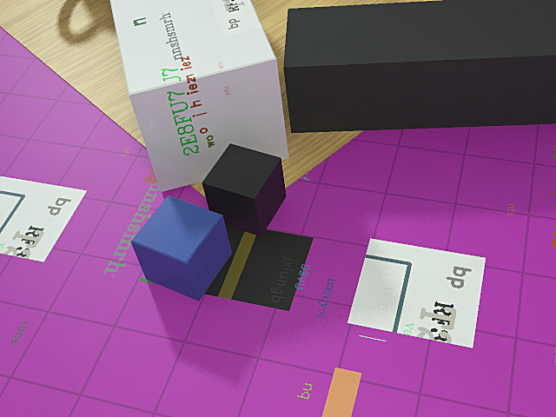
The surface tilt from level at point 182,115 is 90°.
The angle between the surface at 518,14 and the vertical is 90°.
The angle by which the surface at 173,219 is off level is 0°.
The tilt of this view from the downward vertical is 41°.
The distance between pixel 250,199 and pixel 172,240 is 50 mm.
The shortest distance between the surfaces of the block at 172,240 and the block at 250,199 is 16 mm.
